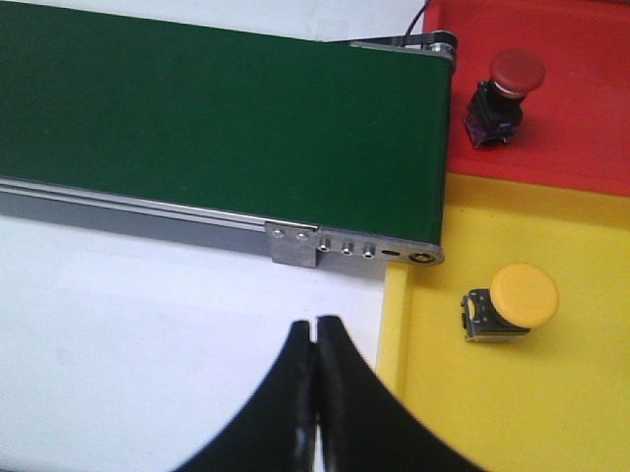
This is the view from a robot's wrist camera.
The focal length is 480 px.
Input: Planning a pinch grasp on the yellow-capped button: how wide is it, in metres? Tell me briefly.
Output: It's about 0.036m across.
Input: Along the viewing direction, how far away is the yellow tray located at (538,402), in metres? Tell me briefly.
Output: Maybe 0.325m.
